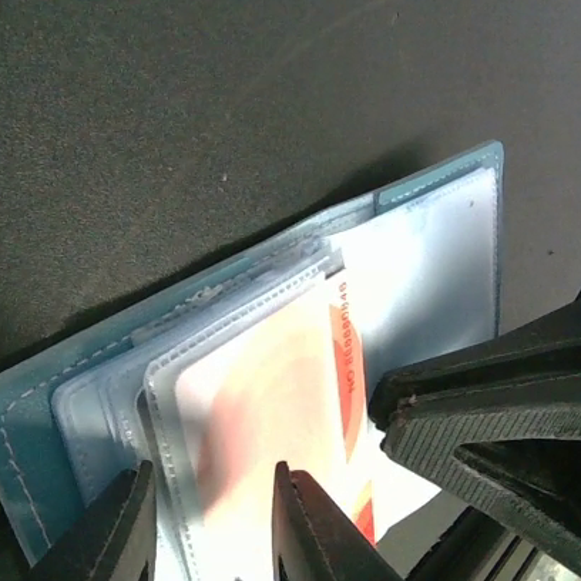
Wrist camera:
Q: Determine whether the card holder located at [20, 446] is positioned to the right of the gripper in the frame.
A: No
